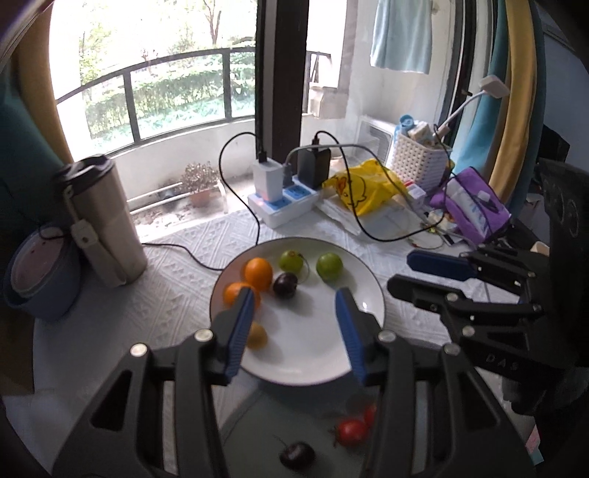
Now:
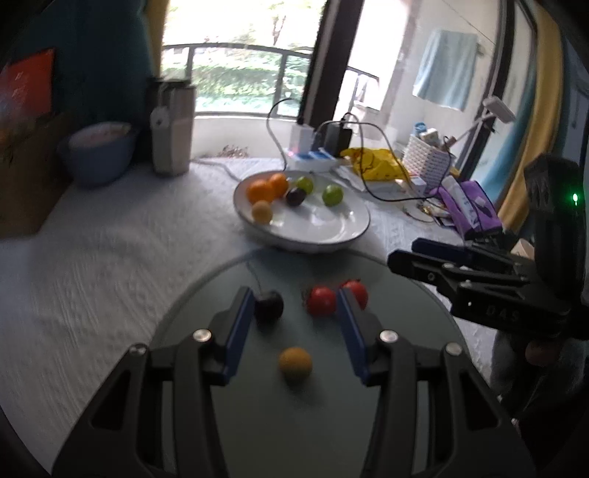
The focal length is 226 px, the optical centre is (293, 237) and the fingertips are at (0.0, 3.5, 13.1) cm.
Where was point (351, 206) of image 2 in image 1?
[355, 274]
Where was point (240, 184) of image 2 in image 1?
[213, 288]
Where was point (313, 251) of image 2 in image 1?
[330, 379]
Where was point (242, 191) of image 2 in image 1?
[218, 297]
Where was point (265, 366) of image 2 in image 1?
out of view
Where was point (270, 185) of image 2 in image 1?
[249, 282]
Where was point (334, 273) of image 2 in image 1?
[357, 394]
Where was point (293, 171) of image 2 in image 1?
[272, 242]
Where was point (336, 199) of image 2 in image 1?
[335, 273]
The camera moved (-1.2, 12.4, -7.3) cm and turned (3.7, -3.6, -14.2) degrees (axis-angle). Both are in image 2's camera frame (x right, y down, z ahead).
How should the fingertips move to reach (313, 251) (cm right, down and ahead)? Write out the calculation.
In image 1: (330, 379)
Lens distortion: too large to triangulate
Depth by eye ≈ 23.2 cm
Right of the camera = (x − centre x) × depth / focal length = (313 − 293) × 23.2 / 226 = 2.1 cm
Down from the camera = (y − centre y) × depth / focal length = (251 − 237) × 23.2 / 226 = 1.4 cm
From the fingertips = (right, down, depth) − fingertips = (2.1, 1.4, 23.2) − (0.0, 3.5, 13.1) = (2.1, -2.1, 10.1) cm
Between the fingers? no
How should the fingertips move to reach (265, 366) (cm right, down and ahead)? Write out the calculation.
In image 1: out of view, so can't triangulate
Depth by eye ≈ 15.1 cm
Right of the camera ≈ -2.1 cm
Down from the camera ≈ 9.8 cm
From the fingertips = (right, down, depth) − fingertips = (-2.1, 9.8, 15.1) − (0.0, 3.5, 13.1) = (-2.1, 6.3, 2.0) cm
Between the fingers? no
